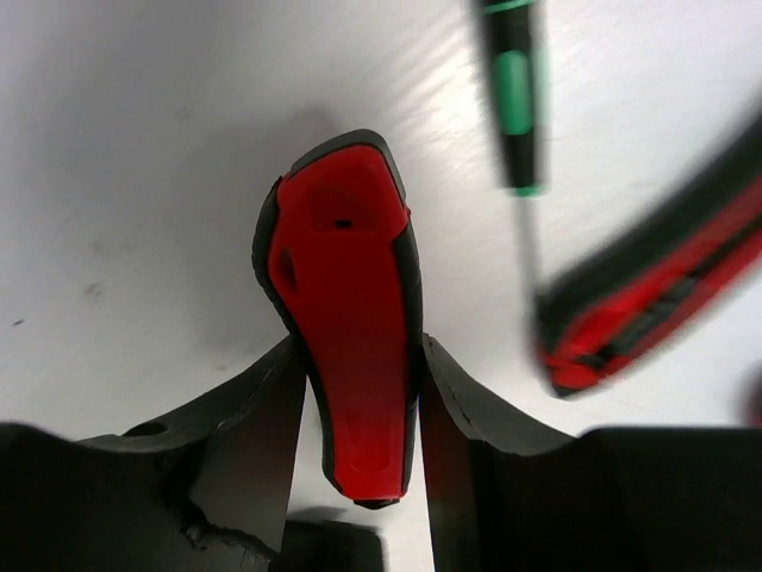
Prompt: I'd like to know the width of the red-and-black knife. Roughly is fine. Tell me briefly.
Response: About 0.03 m across.

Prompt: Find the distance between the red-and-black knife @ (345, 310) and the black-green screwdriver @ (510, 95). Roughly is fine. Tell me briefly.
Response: About 0.07 m, straight-line.

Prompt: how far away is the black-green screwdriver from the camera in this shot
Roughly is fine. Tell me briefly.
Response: Looks like 0.13 m.

